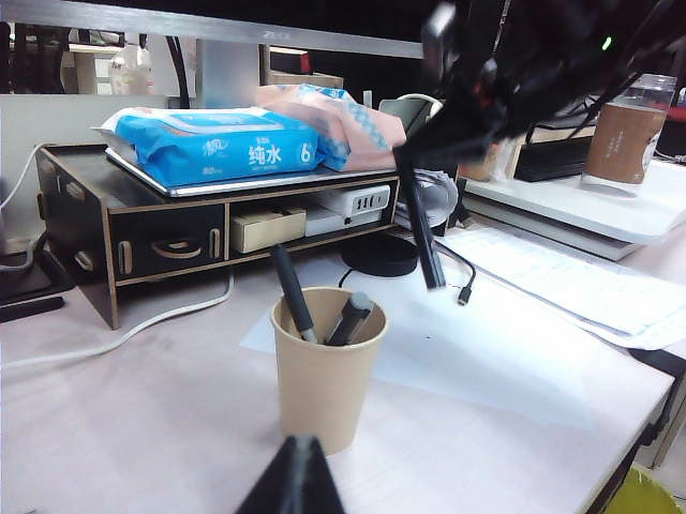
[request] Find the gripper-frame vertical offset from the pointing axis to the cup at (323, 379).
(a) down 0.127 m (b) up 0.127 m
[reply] (a) down 0.127 m
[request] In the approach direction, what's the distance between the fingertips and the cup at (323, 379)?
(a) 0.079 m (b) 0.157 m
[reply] (b) 0.157 m
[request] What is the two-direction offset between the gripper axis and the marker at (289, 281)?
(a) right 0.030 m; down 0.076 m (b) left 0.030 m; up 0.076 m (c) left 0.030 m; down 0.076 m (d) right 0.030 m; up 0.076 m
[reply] (c) left 0.030 m; down 0.076 m
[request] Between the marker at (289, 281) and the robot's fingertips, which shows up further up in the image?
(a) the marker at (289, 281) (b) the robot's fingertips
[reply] (a) the marker at (289, 281)
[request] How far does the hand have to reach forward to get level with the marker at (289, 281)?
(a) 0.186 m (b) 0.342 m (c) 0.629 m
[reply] (a) 0.186 m
